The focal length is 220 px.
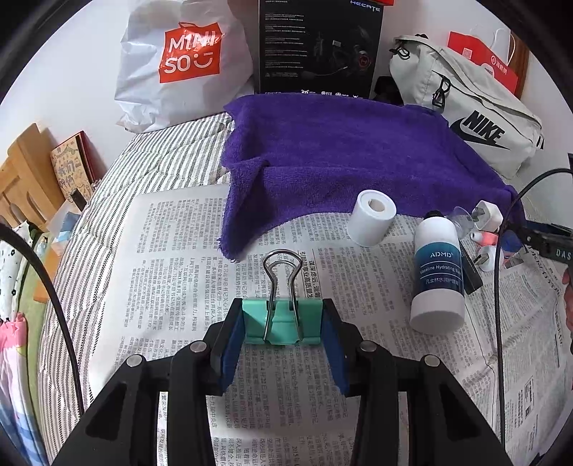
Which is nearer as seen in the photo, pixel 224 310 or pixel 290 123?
pixel 224 310

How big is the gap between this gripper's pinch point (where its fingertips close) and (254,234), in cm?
5.3

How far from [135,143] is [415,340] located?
1.382ft

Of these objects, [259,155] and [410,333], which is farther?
[259,155]

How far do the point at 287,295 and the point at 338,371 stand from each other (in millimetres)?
64

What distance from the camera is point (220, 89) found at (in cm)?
25.4

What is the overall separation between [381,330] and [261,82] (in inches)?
15.54

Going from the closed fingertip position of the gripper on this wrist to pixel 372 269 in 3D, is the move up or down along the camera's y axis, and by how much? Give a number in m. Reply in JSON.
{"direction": "up", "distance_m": 0.020}

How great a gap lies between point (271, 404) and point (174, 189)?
0.623 ft

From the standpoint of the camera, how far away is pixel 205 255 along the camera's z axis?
145 mm

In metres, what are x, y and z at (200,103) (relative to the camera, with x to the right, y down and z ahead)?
(-0.125, -0.218, 0.260)

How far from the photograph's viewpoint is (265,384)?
0.099 metres

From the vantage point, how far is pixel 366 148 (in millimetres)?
227

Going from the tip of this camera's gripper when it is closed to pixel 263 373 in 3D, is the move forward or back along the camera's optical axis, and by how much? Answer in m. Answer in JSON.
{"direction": "back", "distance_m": 0.028}

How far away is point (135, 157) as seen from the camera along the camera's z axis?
0.236m

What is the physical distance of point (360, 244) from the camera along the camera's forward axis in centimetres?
15.3

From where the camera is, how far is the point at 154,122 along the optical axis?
0.865 ft

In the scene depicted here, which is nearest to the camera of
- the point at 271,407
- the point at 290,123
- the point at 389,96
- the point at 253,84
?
the point at 271,407

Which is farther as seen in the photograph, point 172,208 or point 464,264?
point 172,208

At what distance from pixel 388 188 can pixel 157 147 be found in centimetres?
28.8

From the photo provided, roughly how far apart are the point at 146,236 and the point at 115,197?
3.79 inches

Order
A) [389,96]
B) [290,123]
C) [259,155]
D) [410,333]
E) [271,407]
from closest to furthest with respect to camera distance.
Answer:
[271,407] → [410,333] → [259,155] → [290,123] → [389,96]

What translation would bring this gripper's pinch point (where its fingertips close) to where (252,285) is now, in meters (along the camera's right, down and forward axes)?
(-0.018, -0.012, 0.004)

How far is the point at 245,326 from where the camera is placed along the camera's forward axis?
0.362 ft

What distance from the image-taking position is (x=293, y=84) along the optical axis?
30.7cm

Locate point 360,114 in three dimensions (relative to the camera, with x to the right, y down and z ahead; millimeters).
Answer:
(116, -202, 272)

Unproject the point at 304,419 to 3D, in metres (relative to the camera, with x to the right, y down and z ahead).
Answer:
(0.011, 0.087, 0.087)
